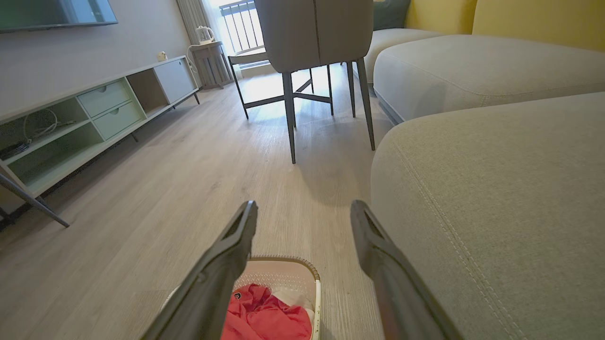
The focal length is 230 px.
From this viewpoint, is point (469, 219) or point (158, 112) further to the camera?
point (158, 112)

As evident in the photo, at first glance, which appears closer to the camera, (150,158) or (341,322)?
(341,322)

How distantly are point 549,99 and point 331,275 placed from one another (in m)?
0.591

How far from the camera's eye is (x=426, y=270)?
28.9 centimetres

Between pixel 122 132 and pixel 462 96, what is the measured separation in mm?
1957

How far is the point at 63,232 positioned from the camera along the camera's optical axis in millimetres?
1045

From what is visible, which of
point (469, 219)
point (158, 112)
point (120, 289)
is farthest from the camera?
point (158, 112)

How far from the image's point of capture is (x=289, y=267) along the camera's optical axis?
1.592ft

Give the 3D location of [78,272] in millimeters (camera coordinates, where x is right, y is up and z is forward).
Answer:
(-800, -377, 803)

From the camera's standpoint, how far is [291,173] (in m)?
1.075

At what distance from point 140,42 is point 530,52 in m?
2.875

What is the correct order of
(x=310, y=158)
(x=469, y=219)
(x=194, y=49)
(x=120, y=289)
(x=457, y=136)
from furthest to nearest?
(x=194, y=49) → (x=310, y=158) → (x=120, y=289) → (x=457, y=136) → (x=469, y=219)

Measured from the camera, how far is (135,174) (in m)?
1.423

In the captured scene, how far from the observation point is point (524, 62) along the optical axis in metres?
0.635

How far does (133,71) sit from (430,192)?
2368 mm

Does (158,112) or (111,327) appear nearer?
(111,327)

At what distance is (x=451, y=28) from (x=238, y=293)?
2.094 metres

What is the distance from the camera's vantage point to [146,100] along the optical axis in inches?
82.29

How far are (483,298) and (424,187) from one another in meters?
0.154

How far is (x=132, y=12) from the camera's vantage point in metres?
2.180

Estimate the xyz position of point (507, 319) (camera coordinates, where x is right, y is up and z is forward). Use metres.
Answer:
(0.175, -0.129, 0.189)

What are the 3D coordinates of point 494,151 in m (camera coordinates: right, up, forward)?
(0.274, 0.023, 0.326)

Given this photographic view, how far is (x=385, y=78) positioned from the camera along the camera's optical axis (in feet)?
4.237
